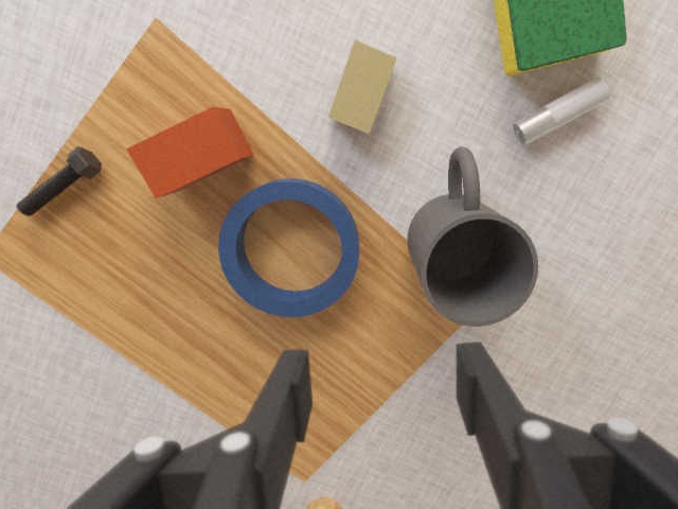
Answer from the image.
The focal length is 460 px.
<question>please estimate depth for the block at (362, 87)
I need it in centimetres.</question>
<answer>29.9 centimeters</answer>
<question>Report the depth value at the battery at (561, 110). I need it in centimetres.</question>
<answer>30.6 centimeters</answer>
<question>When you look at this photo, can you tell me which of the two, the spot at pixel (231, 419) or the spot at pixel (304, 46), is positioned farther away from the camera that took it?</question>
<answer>The spot at pixel (231, 419)</answer>
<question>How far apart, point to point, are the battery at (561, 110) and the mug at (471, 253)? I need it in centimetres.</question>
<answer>12.0 centimeters</answer>
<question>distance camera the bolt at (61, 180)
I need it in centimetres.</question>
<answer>33.9 centimeters</answer>
